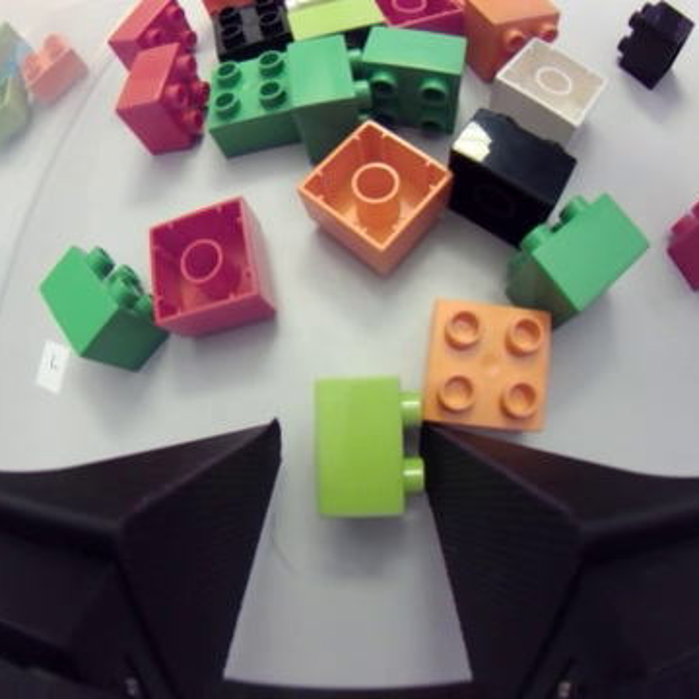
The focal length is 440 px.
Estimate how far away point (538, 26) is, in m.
0.123
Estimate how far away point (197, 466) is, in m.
0.063
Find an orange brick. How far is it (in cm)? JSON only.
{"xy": [486, 385], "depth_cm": 10.4}
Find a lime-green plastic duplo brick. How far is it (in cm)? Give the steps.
Position in the image: (369, 474)
Endpoints: (317, 448), (403, 446)
Size in pixels = √((403 - 317)² + (448 - 446)²) = 86 px
Real size ≈ 1.9 cm
Depth = focal length × real size / size in pixels = 440 × 1.9 / 86 = 9.7 cm
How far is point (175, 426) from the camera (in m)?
0.130
